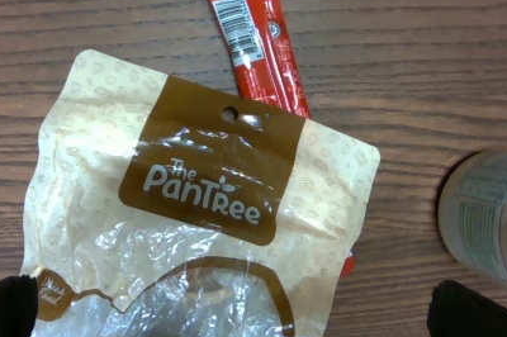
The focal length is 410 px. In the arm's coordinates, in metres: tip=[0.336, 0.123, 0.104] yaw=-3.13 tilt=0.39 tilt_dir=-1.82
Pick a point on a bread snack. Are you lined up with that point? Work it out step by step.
Bread snack: pixel (200, 190)
Where the gripper would land: (214, 221)
Error right in the image: about -0.006 m
Error up in the image: about 0.012 m
Image right, in the arm's axes = (cos(yaw), sin(yaw)) = (cos(-3.13), sin(-3.13)) = (-1.000, -0.012)
Image up, in the arm's axes = (-sin(yaw), cos(yaw)) = (0.012, -1.000)
Move = error right * image right + error up * image up = -0.006 * (-1.000, -0.012) + 0.012 * (0.012, -1.000) = (0.006, -0.012) m
Goal = tip + move = (0.336, 0.123) + (0.006, -0.012) = (0.342, 0.111) m
Length of the move = sqrt(0.006^2 + (-0.012)^2) = 0.013 m
Lined up (within 0.02 m)? 0.013 < 0.02, so yes
